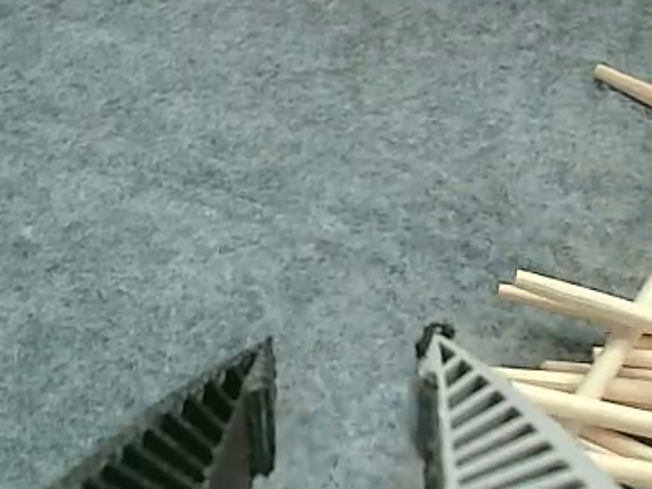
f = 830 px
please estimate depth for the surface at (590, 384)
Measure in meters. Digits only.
0.185
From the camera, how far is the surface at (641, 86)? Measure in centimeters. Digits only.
24.6
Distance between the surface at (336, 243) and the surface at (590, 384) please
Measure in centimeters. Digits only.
7.5
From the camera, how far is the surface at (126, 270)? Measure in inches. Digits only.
8.5
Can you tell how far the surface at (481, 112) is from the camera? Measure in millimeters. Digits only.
248
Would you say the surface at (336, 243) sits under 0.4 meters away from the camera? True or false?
true
